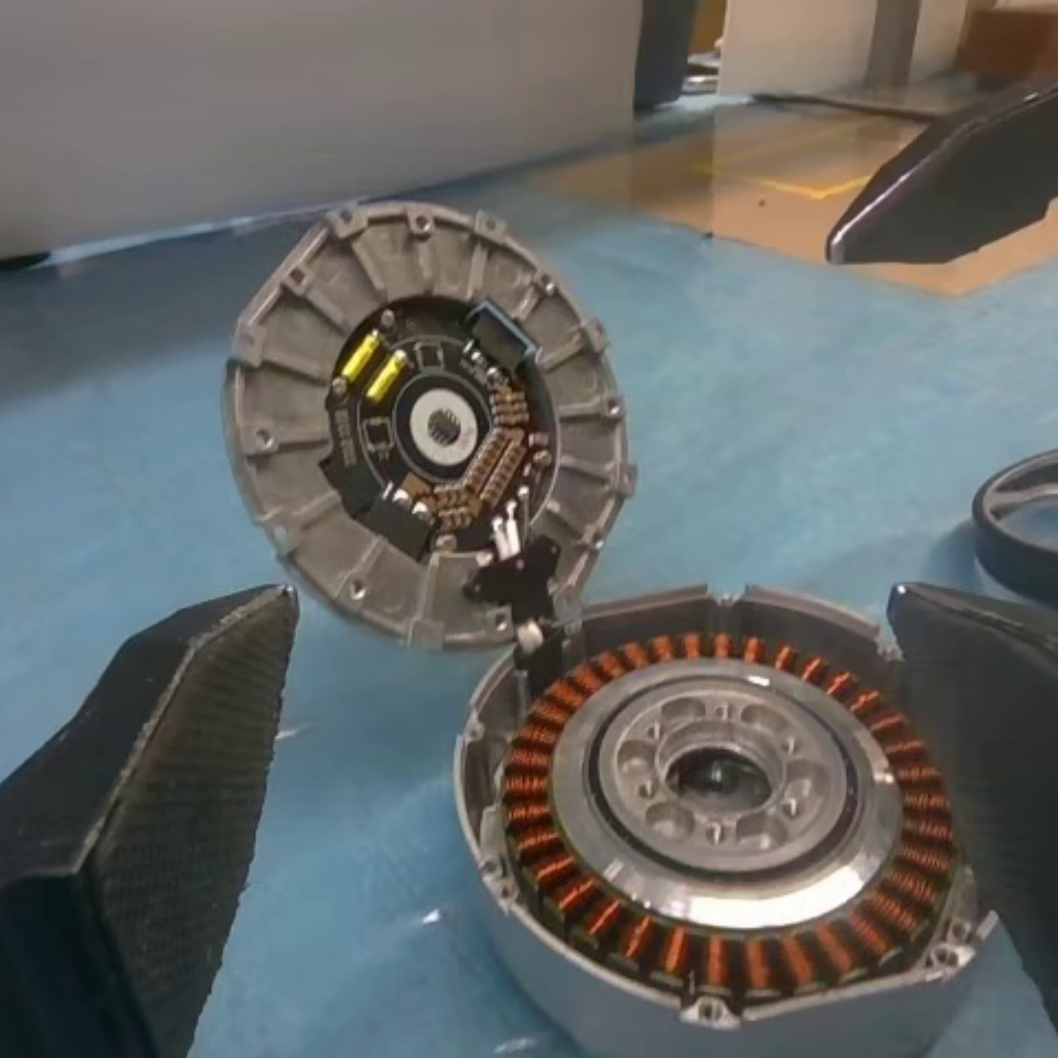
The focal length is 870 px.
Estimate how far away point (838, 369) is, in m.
0.336
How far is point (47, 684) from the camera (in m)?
0.222
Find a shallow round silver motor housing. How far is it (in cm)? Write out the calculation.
Position in the image: (422, 397)
Edges: (275, 275), (582, 582)
Size in the image = √((582 − 275)² + (582 − 275)²) = 434 px
Actual size ≈ 8.1 cm
Depth = focal length × actual size / size in the image = 870 × 8.1 / 434 = 16.2 cm
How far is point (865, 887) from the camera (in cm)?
12.6
